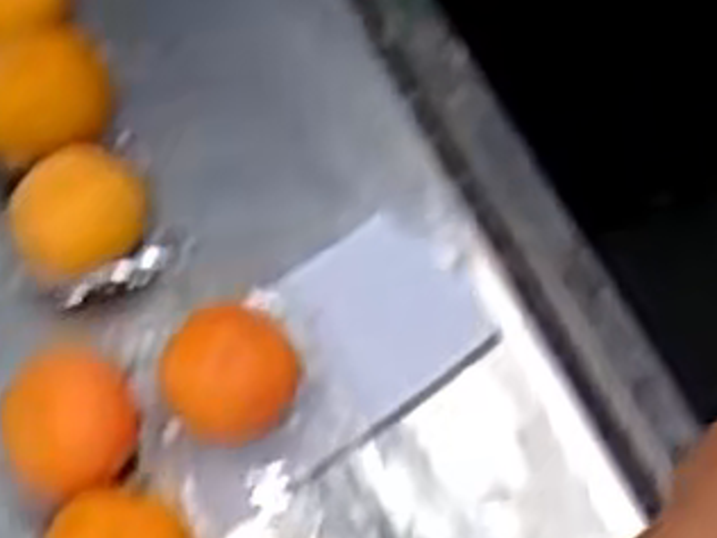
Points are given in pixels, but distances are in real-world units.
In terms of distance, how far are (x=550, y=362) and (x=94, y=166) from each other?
174 mm

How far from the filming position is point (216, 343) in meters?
0.565

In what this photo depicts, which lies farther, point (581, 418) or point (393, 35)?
point (393, 35)

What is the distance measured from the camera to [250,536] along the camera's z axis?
0.563 m

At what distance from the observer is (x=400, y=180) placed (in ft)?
2.121

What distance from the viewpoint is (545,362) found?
60.1 centimetres

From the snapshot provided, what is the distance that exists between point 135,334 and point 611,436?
0.551 feet

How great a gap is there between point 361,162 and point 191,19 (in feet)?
0.327

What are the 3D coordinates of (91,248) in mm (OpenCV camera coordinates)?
(-92, -7, 593)

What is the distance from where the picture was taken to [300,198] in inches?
25.38

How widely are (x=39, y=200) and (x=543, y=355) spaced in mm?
184

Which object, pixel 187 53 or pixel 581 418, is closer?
pixel 581 418

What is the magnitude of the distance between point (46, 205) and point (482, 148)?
155 mm

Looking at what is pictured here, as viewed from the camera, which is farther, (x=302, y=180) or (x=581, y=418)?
(x=302, y=180)

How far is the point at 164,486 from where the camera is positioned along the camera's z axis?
556 millimetres

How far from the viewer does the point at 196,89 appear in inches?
26.81

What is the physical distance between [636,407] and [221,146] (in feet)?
0.643

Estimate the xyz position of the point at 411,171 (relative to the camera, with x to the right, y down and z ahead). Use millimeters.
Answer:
(20, -36, 648)

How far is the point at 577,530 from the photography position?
56.0 cm

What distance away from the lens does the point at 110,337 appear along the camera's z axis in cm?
59.7

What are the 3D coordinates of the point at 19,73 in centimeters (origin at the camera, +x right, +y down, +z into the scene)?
(-12.2, -7.0, 61.6)
